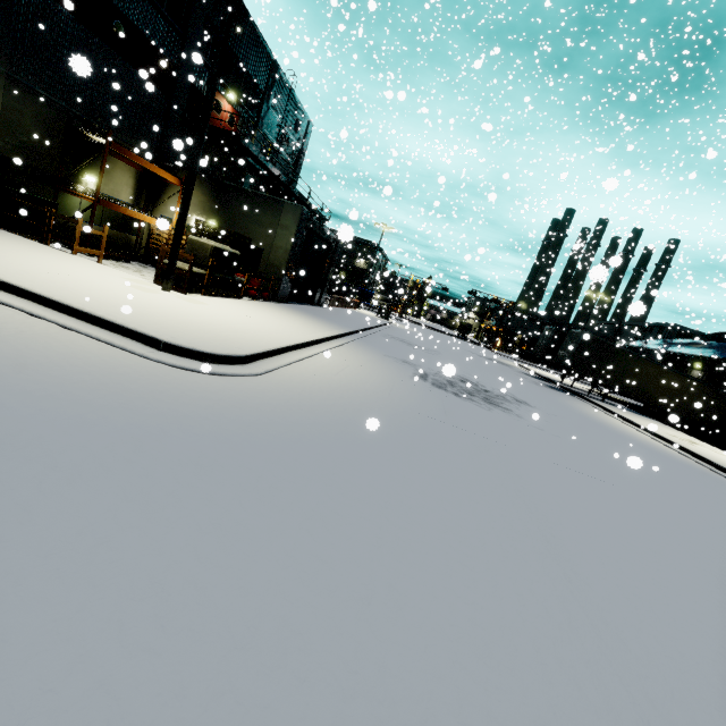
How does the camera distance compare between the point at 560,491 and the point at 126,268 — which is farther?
the point at 126,268

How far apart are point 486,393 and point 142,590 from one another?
1331cm

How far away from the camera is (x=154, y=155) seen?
728 inches

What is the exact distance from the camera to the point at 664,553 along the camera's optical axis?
5020 mm

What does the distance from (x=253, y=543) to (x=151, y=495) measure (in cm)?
93

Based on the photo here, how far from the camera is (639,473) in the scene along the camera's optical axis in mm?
9242

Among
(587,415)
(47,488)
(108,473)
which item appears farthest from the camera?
(587,415)

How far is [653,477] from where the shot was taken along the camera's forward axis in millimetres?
9406

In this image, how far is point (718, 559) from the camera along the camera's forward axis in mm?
5434

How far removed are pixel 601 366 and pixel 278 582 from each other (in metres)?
28.8

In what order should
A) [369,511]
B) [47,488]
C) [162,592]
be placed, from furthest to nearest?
[369,511] > [47,488] > [162,592]

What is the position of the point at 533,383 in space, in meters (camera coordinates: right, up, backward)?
(11.82, -1.45, -25.14)

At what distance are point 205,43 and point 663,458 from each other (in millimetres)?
28444

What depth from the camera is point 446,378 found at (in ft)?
47.0

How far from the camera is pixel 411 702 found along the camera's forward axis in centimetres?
200

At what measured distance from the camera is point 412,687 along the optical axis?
6.81ft

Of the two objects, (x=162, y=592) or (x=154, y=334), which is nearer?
(x=162, y=592)

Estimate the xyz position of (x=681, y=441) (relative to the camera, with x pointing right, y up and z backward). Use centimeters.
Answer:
(1520, -377, -1734)

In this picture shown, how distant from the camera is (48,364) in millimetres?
4461

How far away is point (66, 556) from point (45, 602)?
32cm

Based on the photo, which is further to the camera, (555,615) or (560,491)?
(560,491)

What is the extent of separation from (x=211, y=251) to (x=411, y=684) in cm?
1306

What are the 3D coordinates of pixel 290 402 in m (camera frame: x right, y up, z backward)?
(-1.19, -0.65, -5.99)
